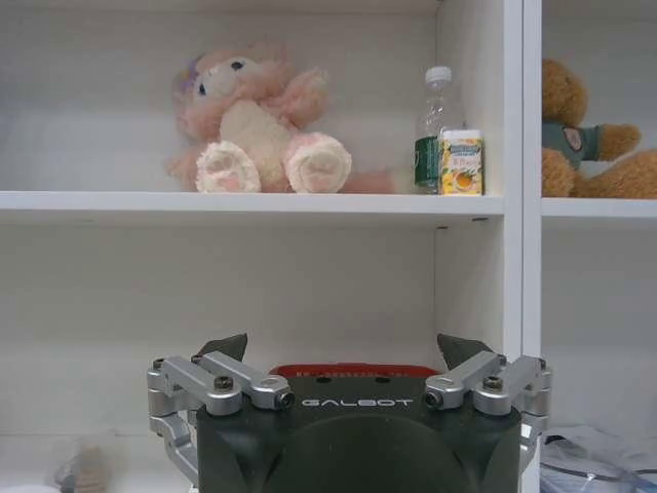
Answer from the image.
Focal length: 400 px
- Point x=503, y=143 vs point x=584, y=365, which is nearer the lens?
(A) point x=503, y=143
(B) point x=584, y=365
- (A) point x=503, y=143
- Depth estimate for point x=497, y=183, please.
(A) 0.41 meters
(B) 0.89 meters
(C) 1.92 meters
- (A) 0.41 meters
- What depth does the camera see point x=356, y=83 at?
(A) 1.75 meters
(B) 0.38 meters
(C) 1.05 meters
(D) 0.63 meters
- (D) 0.63 meters
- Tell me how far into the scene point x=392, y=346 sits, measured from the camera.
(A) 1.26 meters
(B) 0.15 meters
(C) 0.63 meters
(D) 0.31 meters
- (C) 0.63 meters
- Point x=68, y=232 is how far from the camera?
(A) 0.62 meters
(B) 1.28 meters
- (A) 0.62 meters
